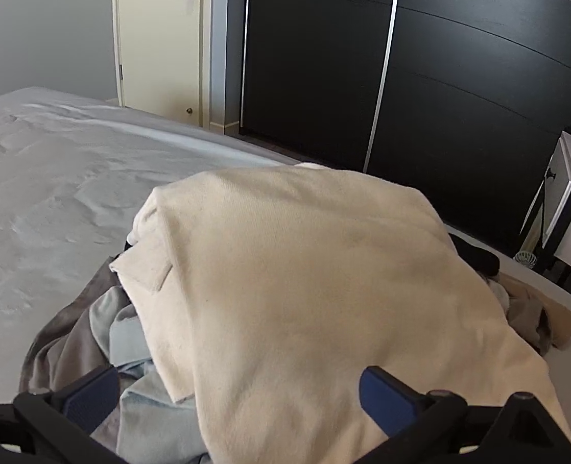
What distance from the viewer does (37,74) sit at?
67.19 inches

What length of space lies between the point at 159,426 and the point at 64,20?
2.344m

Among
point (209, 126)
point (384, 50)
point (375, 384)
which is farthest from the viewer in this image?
point (209, 126)

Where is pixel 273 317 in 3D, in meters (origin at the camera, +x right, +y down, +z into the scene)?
(-0.007, 0.050, 0.222)

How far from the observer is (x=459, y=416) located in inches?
2.96

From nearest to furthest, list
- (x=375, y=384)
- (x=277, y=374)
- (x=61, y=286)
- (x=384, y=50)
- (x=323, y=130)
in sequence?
(x=375, y=384), (x=277, y=374), (x=61, y=286), (x=384, y=50), (x=323, y=130)

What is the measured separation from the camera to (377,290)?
23.9 centimetres

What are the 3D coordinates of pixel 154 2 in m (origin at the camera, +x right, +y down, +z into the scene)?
(-0.668, -1.286, 1.738)

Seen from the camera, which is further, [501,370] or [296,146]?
[296,146]

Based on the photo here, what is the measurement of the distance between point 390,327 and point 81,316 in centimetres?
26.4

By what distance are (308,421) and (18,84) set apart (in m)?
2.265

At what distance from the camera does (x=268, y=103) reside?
1.706 m

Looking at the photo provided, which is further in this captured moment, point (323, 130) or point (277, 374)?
point (323, 130)

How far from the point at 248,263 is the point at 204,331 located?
1.98 inches

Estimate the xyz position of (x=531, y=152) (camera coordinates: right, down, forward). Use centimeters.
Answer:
(85.1, -29.6, 110.5)

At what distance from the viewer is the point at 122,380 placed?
265 millimetres

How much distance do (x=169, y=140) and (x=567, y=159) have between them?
790 mm

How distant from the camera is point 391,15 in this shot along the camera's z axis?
1.194 meters

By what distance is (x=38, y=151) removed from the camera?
63.1 cm

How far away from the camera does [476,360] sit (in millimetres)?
253

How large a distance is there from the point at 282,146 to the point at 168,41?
2.875ft

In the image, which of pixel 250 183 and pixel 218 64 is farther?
pixel 218 64

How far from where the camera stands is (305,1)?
1362 mm
